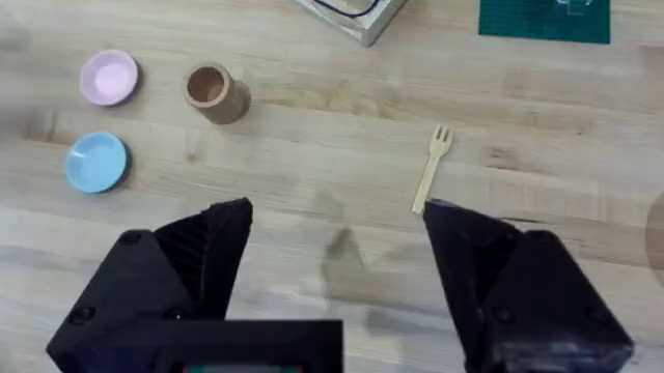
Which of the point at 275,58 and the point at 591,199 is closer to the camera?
the point at 591,199

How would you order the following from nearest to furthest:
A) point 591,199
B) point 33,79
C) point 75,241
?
point 591,199 → point 75,241 → point 33,79

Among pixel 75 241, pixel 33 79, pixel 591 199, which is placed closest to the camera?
pixel 591 199

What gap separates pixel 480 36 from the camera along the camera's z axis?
0.49 m

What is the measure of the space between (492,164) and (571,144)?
0.10m

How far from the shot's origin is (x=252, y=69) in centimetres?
50.2

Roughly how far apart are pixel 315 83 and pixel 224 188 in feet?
0.58

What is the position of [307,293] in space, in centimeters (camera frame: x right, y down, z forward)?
(-3.4, 13.2, 44.2)

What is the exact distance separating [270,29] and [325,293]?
352 millimetres

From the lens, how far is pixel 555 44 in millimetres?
479

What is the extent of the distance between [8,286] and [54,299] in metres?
0.06

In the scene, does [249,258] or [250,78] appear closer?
[249,258]

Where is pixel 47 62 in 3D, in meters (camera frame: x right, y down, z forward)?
(-0.402, -0.165, 0.526)

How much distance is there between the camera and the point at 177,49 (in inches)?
20.31

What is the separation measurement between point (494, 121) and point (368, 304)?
0.878ft

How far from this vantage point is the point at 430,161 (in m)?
0.46

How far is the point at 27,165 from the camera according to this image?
1.635 feet

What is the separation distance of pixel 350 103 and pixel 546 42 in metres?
0.26

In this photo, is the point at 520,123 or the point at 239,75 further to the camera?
the point at 239,75

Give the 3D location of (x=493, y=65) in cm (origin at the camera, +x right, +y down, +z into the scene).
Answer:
(19.8, -14.6, 48.0)

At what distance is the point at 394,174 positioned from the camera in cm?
46.2

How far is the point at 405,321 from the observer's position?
42.8 cm

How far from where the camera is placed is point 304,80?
49.4 centimetres
